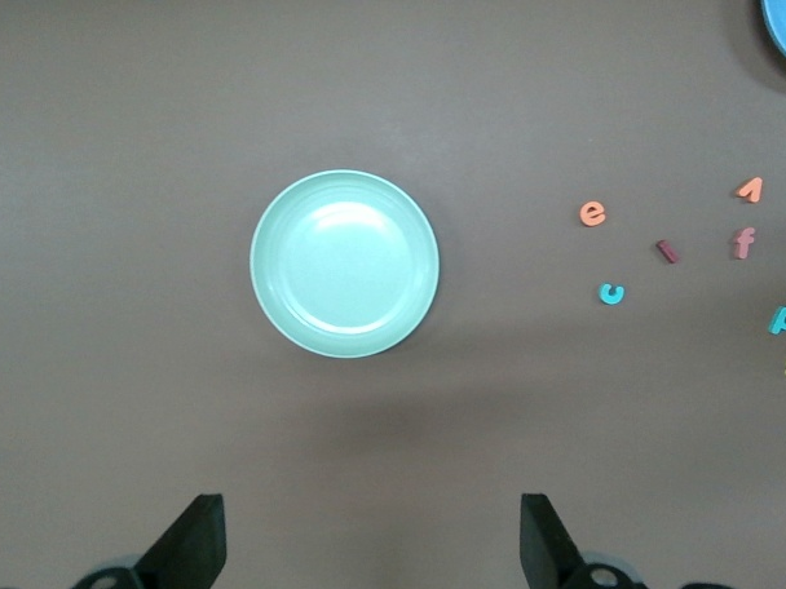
gripper translation to the green plate at (343, 252)	Left 2 inches / up 4 inches / forward 15 inches.
